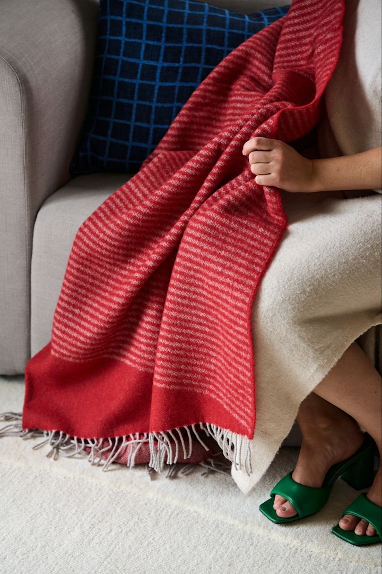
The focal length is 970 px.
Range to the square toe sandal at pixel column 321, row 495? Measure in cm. 139.0 cm
